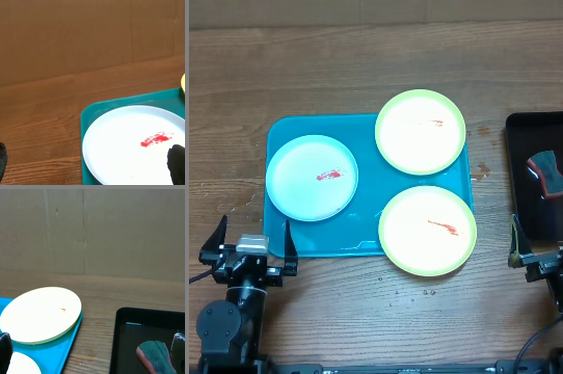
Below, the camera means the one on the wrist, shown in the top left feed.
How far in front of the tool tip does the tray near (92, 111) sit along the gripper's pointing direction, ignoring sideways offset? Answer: 25.6 centimeters
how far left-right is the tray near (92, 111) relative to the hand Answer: Right by 1.1 centimeters
